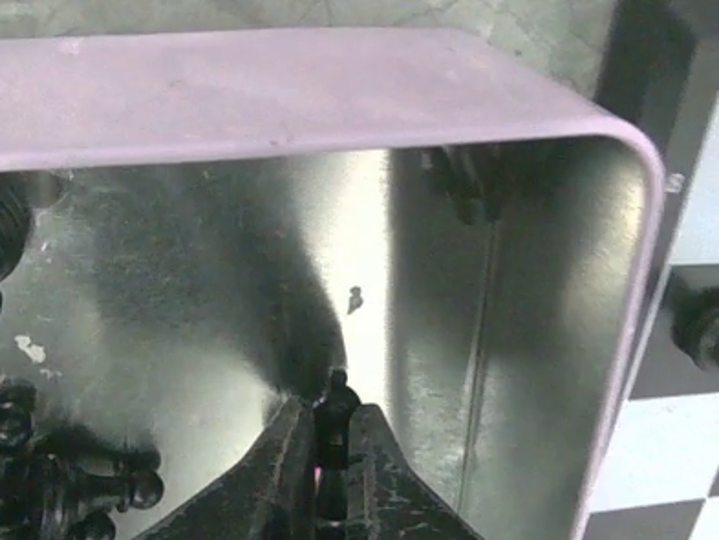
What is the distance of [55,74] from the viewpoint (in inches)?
3.96

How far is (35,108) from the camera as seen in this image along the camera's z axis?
88 mm

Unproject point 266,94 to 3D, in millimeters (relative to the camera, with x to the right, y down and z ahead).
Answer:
(-11, -21, 96)

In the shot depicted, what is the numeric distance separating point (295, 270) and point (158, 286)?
0.080ft

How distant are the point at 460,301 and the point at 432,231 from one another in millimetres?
17

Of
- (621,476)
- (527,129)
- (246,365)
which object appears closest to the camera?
(527,129)

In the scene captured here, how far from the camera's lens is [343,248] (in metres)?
0.144

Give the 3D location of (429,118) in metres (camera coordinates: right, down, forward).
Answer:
(0.008, -0.017, 0.089)

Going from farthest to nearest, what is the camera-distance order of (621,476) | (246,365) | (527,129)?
1. (621,476)
2. (246,365)
3. (527,129)

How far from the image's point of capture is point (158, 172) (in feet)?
0.424

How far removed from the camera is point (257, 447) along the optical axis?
4.46 inches

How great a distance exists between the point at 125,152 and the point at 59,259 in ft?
0.200

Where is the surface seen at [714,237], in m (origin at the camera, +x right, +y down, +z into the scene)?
(0.067, -0.006, 0.148)

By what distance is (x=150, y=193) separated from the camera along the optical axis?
131mm

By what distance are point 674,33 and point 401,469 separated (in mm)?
82

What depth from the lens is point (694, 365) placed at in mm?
163

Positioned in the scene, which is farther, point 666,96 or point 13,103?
point 666,96

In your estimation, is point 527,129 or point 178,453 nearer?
point 527,129

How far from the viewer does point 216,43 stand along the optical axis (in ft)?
0.385

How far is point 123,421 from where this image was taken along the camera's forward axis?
5.93 inches

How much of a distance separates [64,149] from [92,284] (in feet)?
0.205

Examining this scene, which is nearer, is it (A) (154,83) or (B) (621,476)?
(A) (154,83)

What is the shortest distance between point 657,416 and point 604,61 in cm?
7.5
